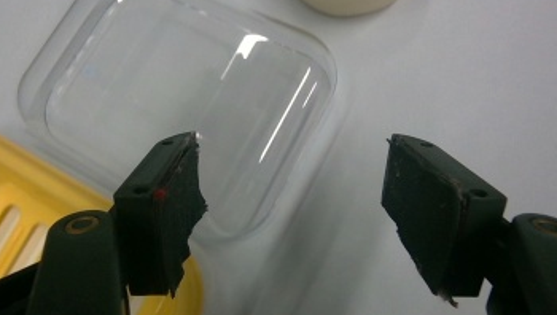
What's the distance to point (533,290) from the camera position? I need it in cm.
roughly 5.6cm
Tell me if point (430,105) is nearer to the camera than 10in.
yes
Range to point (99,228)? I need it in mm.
roughly 65mm
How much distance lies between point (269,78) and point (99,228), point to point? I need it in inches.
roughly 4.6in
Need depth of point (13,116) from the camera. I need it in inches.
roughly 6.8in
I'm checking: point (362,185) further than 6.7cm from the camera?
yes
